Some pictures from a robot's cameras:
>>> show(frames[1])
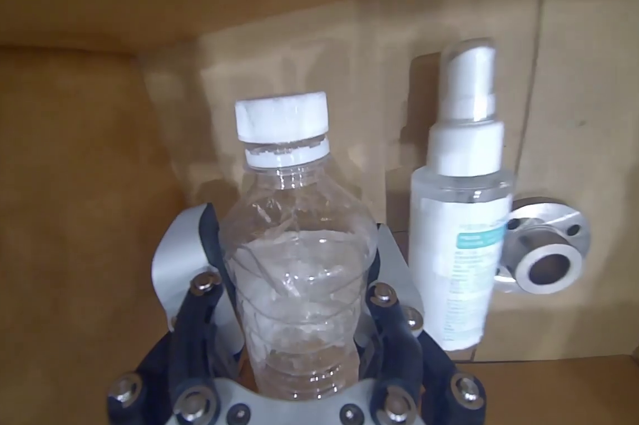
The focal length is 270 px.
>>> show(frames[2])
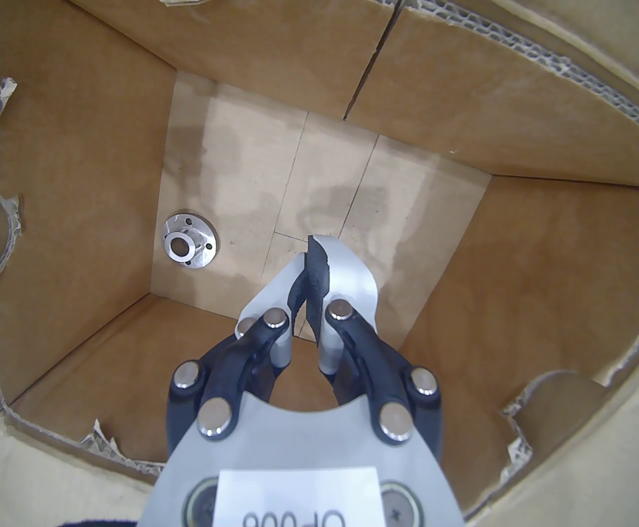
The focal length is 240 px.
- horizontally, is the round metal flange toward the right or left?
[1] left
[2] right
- 1
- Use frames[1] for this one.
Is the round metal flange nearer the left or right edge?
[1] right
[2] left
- 1
